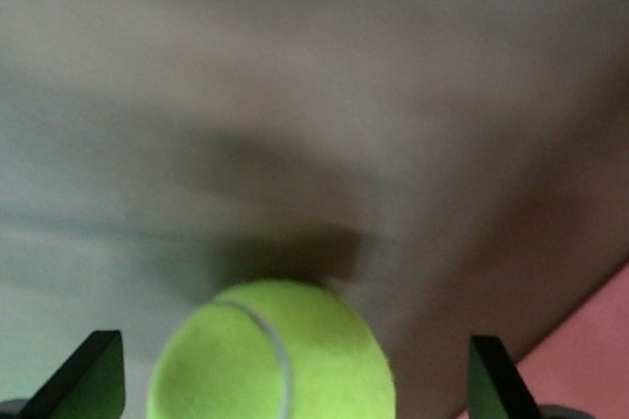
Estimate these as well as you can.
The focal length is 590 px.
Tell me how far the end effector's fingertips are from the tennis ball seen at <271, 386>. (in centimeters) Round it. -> 4 cm
